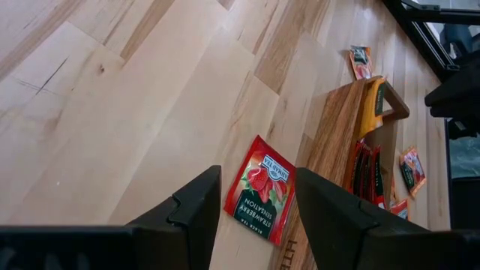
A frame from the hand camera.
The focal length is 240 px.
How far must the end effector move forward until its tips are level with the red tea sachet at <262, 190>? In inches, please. The red tea sachet at <262, 190> is 3.5 in ahead.
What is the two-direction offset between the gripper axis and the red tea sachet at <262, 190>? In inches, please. The in-plane displacement from the gripper axis to the red tea sachet at <262, 190> amounts to 0.3 in right and 2.4 in down.
